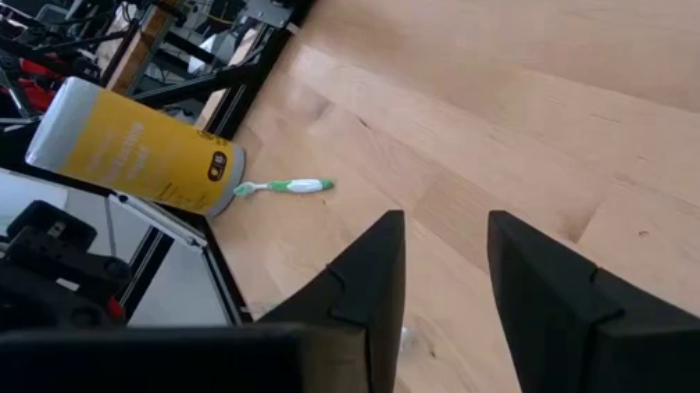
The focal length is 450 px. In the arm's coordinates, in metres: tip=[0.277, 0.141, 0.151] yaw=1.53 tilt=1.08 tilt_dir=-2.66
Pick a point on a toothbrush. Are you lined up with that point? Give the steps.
Toothbrush: at (295, 185)
Going straight down, the gripper lands at: (671, 316)
Offset right in the picture ≈ -0.328 m
Offset up in the picture ≈ 0.170 m
Picture right, in the arm's axes = (cos(yaw), sin(yaw)) = (cos(1.53), sin(1.53)) = (0.041, 0.999)
Picture up, in the arm's axes = (-sin(yaw), cos(yaw)) = (-0.999, 0.041)
Move = offset right × picture right + offset up × picture up = -0.328 × (0.041, 0.999) + 0.170 × (-0.999, 0.041) = (-0.183, -0.321) m
Target = tip + move = (0.277, 0.141) + (-0.183, -0.321) = (0.094, -0.180) m
Length of the move = √((-0.183)² + (-0.321)²) = 0.369 m
Lined up (within 0.02 m)? 0.369 ≥ 0.02, so no
